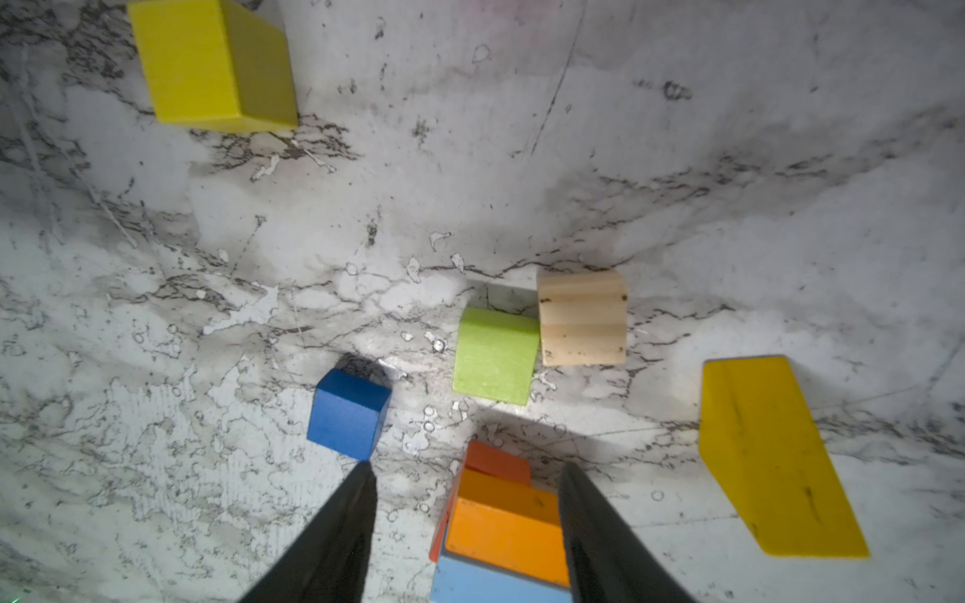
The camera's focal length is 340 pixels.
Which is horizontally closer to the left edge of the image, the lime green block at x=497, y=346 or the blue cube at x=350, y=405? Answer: the blue cube
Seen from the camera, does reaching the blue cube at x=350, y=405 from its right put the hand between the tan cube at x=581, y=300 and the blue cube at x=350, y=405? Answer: yes
